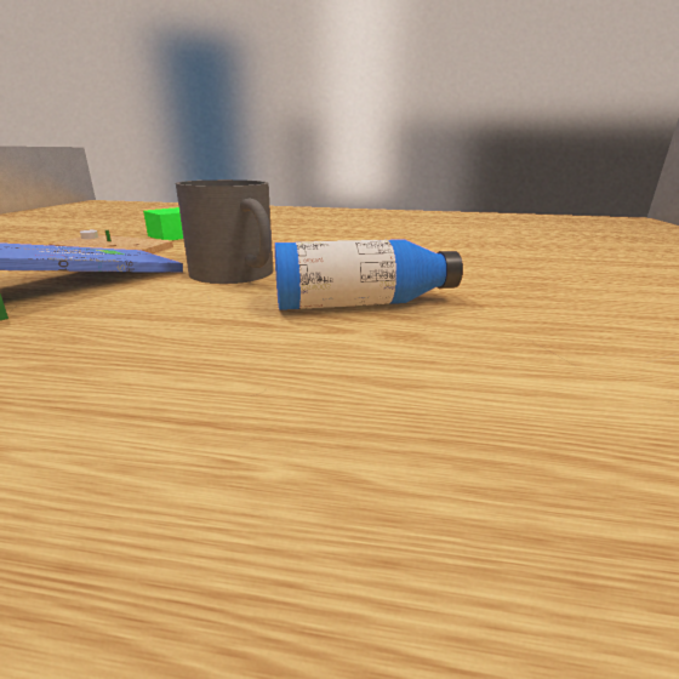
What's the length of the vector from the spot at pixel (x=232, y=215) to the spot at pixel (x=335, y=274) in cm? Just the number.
12.2
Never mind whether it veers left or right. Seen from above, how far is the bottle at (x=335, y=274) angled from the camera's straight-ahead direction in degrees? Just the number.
79
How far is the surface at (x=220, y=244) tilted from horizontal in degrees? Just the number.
90
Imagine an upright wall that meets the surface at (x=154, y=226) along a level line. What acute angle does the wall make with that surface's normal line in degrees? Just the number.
90
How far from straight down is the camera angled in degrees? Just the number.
65
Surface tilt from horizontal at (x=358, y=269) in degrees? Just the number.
68
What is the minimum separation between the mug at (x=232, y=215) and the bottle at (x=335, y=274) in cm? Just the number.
2.0
